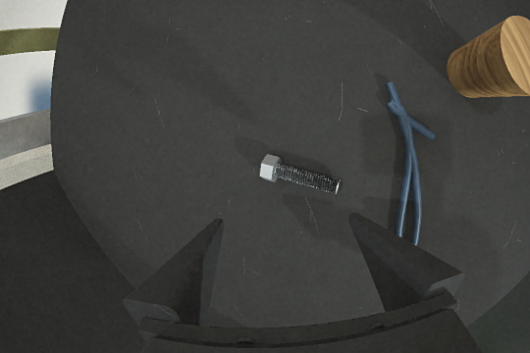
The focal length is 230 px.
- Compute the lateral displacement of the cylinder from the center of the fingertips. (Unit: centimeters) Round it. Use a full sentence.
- The horizontal offset in the image from the tool tip to the cylinder is 9 cm to the right.
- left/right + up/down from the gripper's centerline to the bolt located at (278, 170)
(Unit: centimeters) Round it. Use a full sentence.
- You point straight at the bolt located at (278, 170) after moving 0 cm to the left and 1 cm up.
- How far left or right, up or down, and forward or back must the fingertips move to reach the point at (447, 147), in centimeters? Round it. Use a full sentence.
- Expressed in the hand's own frame, the displacement to the point at (447, 147) is 12 cm to the right, 4 cm up and 2 cm forward.
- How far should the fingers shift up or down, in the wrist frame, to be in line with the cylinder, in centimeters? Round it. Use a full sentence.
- The vertical component of the cylinder's offset from the gripper axis, in the wrist image, is 9 cm up.
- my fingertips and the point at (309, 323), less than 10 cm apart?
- No.
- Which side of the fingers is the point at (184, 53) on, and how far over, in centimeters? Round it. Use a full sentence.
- Lining my fingers up with the point at (184, 53) takes a sideways move of 9 cm to the left.
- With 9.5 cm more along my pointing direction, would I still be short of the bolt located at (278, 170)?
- No.
